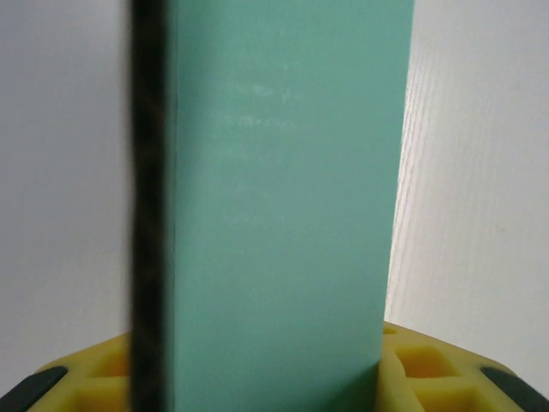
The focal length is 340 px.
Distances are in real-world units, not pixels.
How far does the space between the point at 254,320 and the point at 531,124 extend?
0.256 metres

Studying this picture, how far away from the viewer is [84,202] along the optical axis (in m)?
0.178

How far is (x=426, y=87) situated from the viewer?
21.2 cm

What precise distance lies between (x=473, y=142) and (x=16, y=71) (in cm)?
27.0

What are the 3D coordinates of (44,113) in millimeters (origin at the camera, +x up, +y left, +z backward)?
(49, 120, -176)

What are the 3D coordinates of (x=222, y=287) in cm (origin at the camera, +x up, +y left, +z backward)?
(-1.4, 0.9, -5.9)

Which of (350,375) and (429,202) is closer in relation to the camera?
(350,375)

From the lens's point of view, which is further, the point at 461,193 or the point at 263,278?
the point at 461,193

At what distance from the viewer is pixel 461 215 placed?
215 millimetres

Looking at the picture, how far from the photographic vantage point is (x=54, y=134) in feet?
0.579

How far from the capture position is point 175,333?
0.058 meters

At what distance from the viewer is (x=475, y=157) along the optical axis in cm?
21.8

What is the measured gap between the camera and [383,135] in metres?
0.062

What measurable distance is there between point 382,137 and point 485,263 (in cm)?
20.2

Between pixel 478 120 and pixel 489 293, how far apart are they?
113mm

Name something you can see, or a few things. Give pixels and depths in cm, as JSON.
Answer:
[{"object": "box", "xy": [283, 215], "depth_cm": 6.0}]

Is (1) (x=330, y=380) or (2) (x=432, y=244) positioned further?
(2) (x=432, y=244)

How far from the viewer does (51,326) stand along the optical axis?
17.5 centimetres
